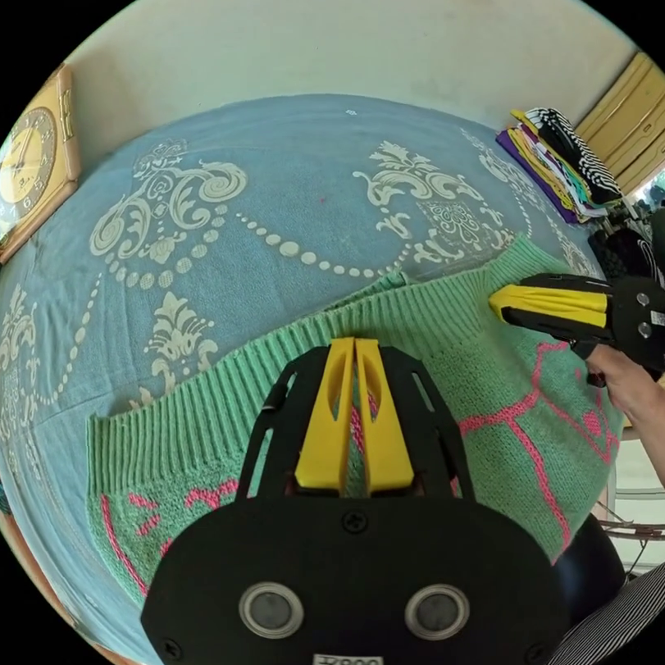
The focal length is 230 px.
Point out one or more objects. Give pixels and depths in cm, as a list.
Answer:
- bed [287,194]: 29.5 cm

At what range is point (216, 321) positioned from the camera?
228mm

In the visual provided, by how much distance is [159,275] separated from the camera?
0.772 ft

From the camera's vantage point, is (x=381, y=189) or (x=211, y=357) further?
(x=381, y=189)

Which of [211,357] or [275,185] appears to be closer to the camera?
[211,357]

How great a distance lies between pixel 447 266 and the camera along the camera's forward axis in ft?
0.962

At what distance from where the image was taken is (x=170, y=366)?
0.206 metres

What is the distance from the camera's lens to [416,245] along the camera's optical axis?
29.6 centimetres

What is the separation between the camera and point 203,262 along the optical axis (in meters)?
0.247

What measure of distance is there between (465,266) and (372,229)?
0.479 feet

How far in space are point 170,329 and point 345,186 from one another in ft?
1.009

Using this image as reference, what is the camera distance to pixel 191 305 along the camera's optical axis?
0.229 metres

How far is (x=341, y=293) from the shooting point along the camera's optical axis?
25.6cm

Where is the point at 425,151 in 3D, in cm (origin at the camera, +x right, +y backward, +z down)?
(19.7, -40.4, -41.7)

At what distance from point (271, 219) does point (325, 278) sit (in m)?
0.114

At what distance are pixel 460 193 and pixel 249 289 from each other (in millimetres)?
431

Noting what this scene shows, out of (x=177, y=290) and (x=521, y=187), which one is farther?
(x=521, y=187)

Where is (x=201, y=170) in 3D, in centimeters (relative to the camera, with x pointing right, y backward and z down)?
(-22.4, -29.8, -27.1)
